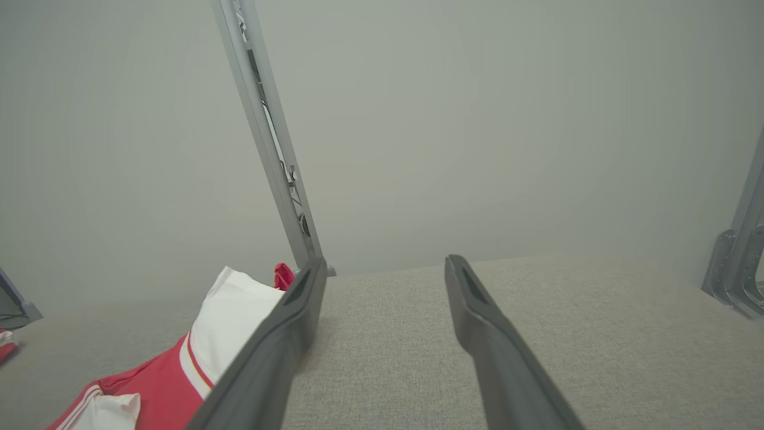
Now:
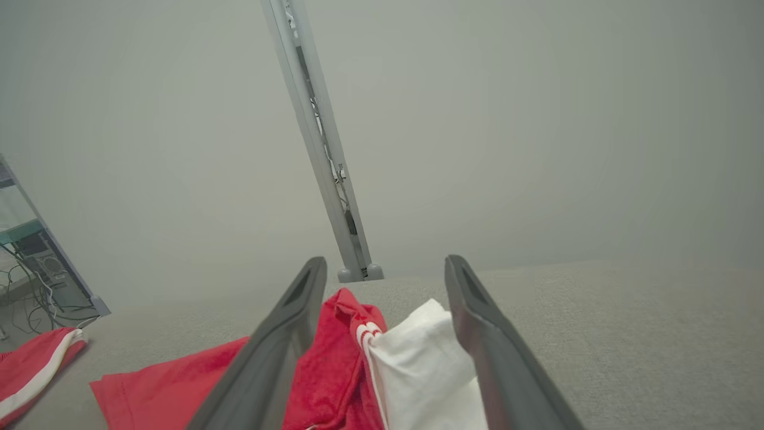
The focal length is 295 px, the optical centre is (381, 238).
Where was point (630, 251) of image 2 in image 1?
[557, 250]
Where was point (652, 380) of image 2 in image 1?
[543, 351]
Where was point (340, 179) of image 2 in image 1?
[293, 181]
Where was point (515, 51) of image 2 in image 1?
[453, 68]
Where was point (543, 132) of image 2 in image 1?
[479, 143]
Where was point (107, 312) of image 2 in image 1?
[39, 316]
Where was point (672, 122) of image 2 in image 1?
[588, 137]
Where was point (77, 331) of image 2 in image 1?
[7, 333]
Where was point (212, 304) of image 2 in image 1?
[154, 304]
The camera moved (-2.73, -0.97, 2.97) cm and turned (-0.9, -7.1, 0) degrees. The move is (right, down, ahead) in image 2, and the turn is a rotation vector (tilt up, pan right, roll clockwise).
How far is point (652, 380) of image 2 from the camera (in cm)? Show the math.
Match in image 1: (543, 351)
Lens distortion: too large to triangulate
Estimated depth ≈ 20.8 cm
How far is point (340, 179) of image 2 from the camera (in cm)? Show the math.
Match in image 1: (293, 181)
Lens distortion: small
Corrected for the turn = (293, 181) rotated by (0.9, 7.1, 0) degrees = (331, 178)
Shift in x = 331 − 340 = -9 px, too small to triangulate
Estimated depth ≈ 66.6 cm
